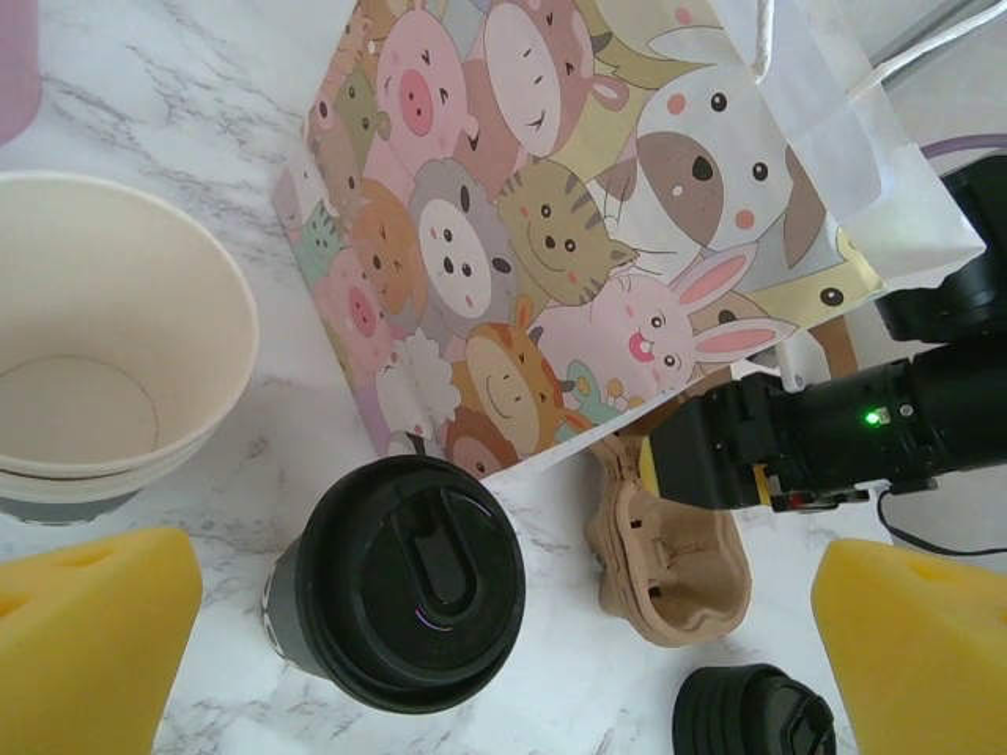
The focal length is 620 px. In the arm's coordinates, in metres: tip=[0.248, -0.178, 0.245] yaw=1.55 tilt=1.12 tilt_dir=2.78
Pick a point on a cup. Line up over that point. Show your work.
Cup: at (394, 601)
Where the gripper would land: (199, 649)
Error right in the image ≈ 0.034 m
Error up in the image ≈ 0.010 m
Image right, in the arm's axes = (cos(yaw), sin(yaw)) = (cos(1.55), sin(1.55)) = (0.021, 1.000)
Image up, in the arm's axes = (-sin(yaw), cos(yaw)) = (-1.000, 0.021)
Move = error right × image right + error up × image up = 0.034 × (0.021, 1.000) + 0.010 × (-1.000, 0.021) = (-0.009, 0.034) m
New position = tip + move = (0.248, -0.178) + (-0.009, 0.034) = (0.239, -0.144) m
Length of the move = √((-0.009)² + 0.034²) = 0.035 m
Lined up before the move (within 0.02 m)? 0.035 ≥ 0.02, so no
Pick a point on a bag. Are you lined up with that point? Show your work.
Bag: at (554, 211)
Where the gripper would land: (199, 649)
Error right in the image ≈ 0.046 m
Error up in the image ≈ 0.130 m
Image right, in the arm's axes = (cos(yaw), sin(yaw)) = (cos(1.55), sin(1.55)) = (0.021, 1.000)
Image up, in the arm's axes = (-sin(yaw), cos(yaw)) = (-1.000, 0.021)
Move = error right × image right + error up × image up = 0.046 × (0.021, 1.000) + 0.130 × (-1.000, 0.021) = (-0.129, 0.049) m
New position = tip + move = (0.248, -0.178) + (-0.129, 0.049) = (0.119, -0.129) m
Length of the move = √((-0.129)² + 0.049²) = 0.138 m
Lined up (within 0.02 m)? 0.138 ≥ 0.02, so no
